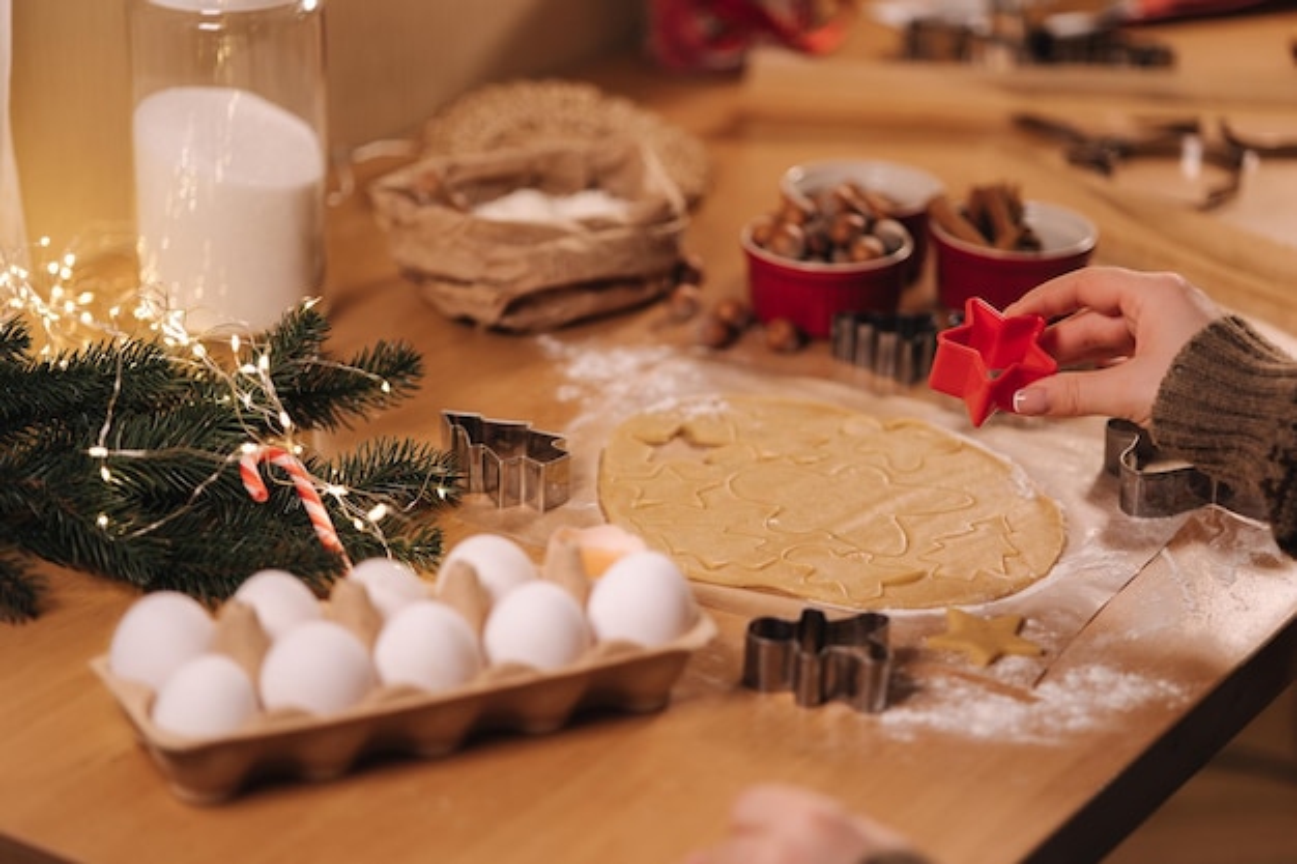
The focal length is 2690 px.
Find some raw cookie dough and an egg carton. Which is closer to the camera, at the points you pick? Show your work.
Raw cookie dough: pixel (827, 504), depth ≈ 133.5 cm
Egg carton: pixel (396, 705), depth ≈ 110.4 cm
Depths: 110.4 < 133.5
Answer: egg carton
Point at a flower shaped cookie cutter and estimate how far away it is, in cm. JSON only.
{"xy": [821, 657], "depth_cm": 117.0}
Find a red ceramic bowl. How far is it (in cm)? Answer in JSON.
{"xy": [1012, 266], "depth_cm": 150.3}
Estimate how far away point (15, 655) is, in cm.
119.9
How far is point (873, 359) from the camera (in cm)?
148.4
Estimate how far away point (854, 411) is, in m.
1.43
